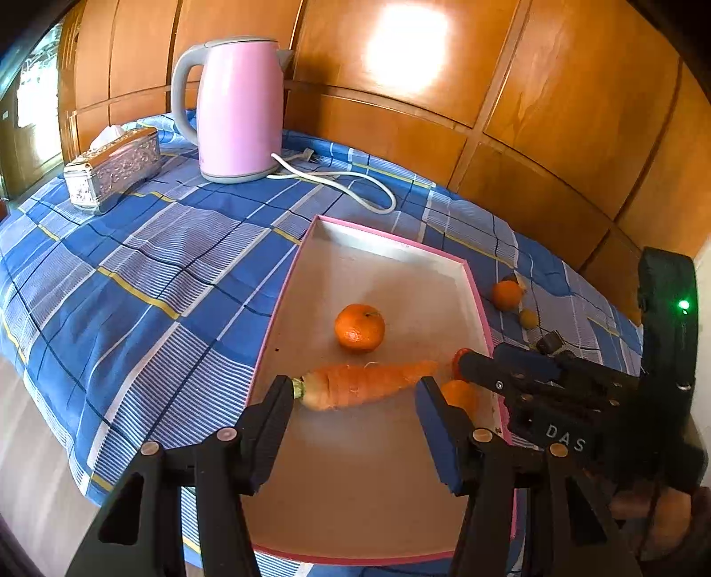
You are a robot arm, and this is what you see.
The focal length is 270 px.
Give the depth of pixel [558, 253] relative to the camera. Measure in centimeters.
Its depth is about 49 cm.
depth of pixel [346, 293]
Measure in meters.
Around 0.26 m.
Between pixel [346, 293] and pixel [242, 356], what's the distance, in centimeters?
Best guess: 11 cm.
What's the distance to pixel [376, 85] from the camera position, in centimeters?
I'd estimate 38 cm.
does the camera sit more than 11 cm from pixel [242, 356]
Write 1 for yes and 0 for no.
1
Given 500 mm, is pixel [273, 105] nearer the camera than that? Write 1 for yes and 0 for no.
1
